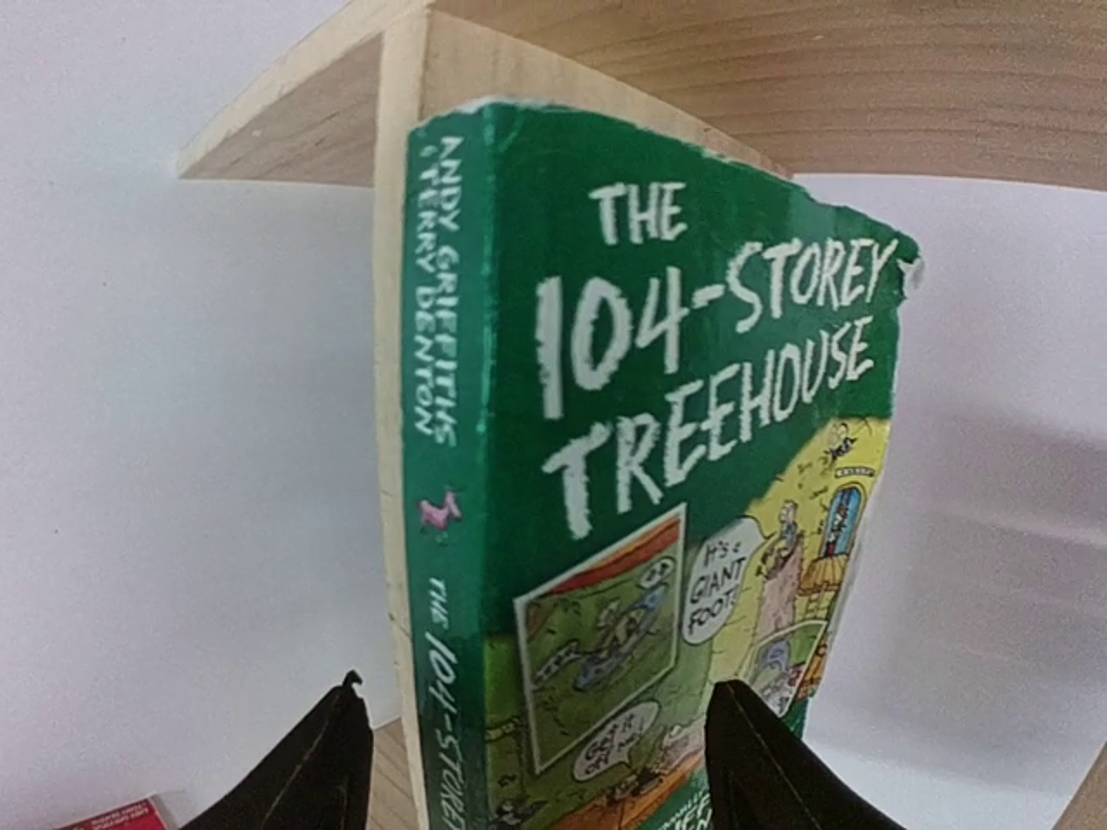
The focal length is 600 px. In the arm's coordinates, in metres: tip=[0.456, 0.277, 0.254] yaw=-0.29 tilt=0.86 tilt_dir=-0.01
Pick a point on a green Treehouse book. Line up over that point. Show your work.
Green Treehouse book: at (651, 336)
Going straight down, the gripper lands at: (537, 719)
Offset right in the image ~ 0.016 m
Offset up in the image ~ 0.064 m
Image right, in the arm's axes = (cos(yaw), sin(yaw)) = (cos(-0.29), sin(-0.29)) = (0.958, -0.286)
Image up, in the arm's axes = (-sin(yaw), cos(yaw)) = (0.286, 0.958)
Move = offset right * image right + offset up * image up = 0.016 * (0.958, -0.286) + 0.064 * (0.286, 0.958) = (0.034, 0.057) m
Target = tip + move = (0.456, 0.277) + (0.034, 0.057) = (0.490, 0.334) m
Distance to move = sqrt(0.034**2 + 0.057**2) = 0.066 m
Lined up already (within 0.02 m)? 0.066 >= 0.02, so no
